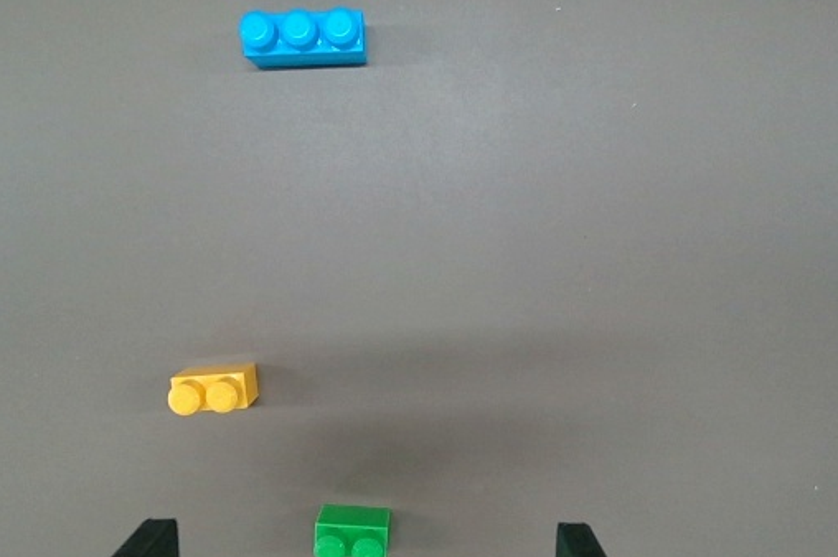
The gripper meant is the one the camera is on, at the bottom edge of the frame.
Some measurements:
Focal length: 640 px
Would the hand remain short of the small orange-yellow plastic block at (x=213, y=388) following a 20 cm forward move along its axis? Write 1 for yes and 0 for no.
1
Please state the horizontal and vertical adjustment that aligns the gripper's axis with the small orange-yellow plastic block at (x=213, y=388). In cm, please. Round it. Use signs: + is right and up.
(-15, -4)
